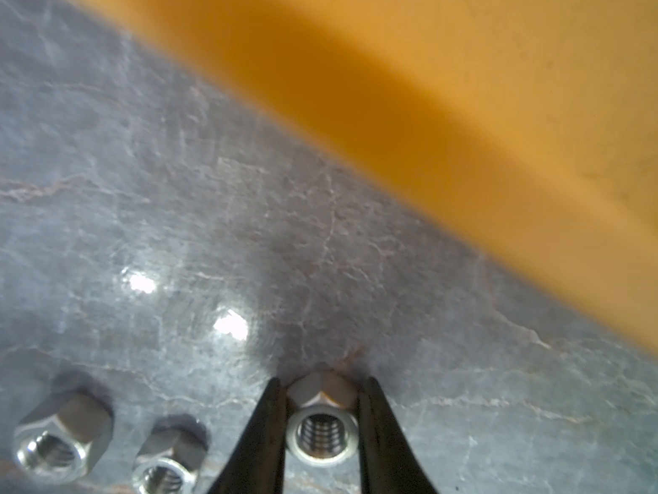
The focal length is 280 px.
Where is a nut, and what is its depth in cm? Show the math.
Position in the image: (61, 437)
Opposite edges: (31, 412), (94, 465)
Size in pixels = √((94 - 31)² + (465 - 412)²) = 82 px
Actual size ≈ 2.7 cm
Distance = focal length · actual size / size in pixels = 280 · 2.7 / 82 = 9.2 cm
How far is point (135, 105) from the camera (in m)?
0.07
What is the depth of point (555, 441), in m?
0.10
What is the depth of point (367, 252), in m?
0.08
